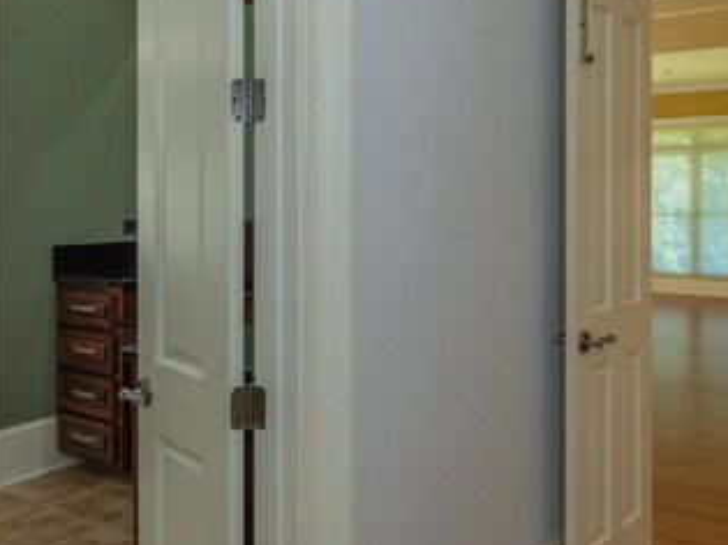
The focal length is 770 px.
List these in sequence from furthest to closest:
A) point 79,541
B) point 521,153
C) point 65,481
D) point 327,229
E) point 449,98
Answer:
point 65,481
point 79,541
point 521,153
point 449,98
point 327,229

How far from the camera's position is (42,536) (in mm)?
3142

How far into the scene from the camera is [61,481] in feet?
12.3

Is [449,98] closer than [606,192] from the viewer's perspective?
Yes

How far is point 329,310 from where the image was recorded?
1.47 meters

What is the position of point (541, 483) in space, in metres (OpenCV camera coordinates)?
(0.56, 0.65, 2.43)

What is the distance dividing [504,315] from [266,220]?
93 centimetres

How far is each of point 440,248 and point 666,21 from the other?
5337mm

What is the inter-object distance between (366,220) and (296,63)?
357mm

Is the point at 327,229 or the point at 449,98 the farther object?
the point at 449,98

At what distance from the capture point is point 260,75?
148 cm

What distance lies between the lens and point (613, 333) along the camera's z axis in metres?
2.50

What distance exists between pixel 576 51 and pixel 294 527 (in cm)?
155

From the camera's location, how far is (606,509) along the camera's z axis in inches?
98.7

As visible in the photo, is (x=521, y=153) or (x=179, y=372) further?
(x=521, y=153)

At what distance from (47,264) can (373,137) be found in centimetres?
273

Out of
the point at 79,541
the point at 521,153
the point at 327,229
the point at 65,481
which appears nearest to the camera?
the point at 327,229

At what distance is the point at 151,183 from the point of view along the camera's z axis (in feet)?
5.75

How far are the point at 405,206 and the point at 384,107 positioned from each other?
229 mm

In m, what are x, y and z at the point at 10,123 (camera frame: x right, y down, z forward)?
(-1.62, -0.69, 3.60)

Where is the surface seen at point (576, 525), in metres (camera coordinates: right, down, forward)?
(0.64, 0.75, 2.33)

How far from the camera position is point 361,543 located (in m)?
1.65

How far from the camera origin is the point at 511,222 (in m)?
2.20
